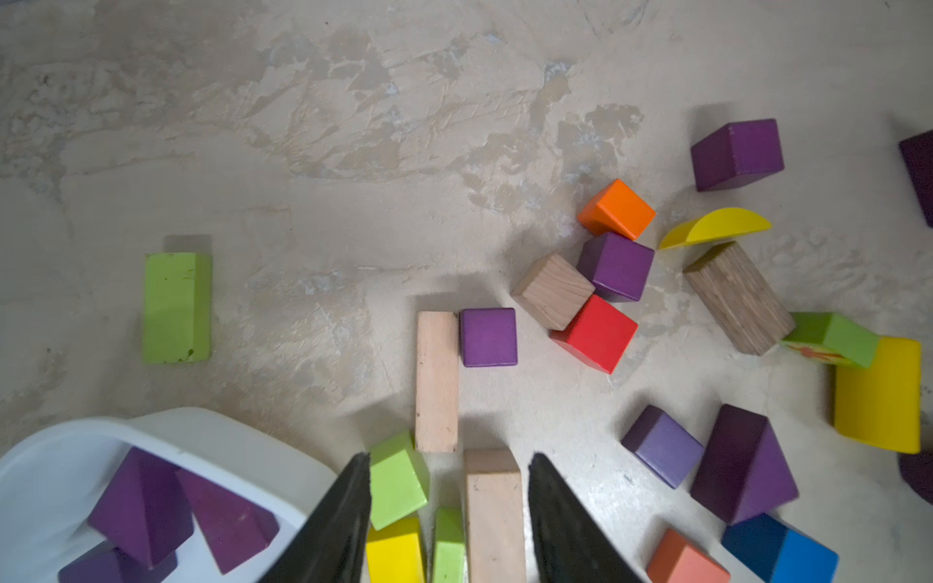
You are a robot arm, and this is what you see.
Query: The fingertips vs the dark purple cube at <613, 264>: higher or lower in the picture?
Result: Lower.
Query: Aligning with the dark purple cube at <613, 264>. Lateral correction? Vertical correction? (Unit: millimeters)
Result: Right: 88 millimetres; up: 17 millimetres.
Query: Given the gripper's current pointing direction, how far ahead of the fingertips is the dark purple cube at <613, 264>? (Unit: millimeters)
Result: 99 millimetres.
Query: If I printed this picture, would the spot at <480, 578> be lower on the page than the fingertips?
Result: Yes.
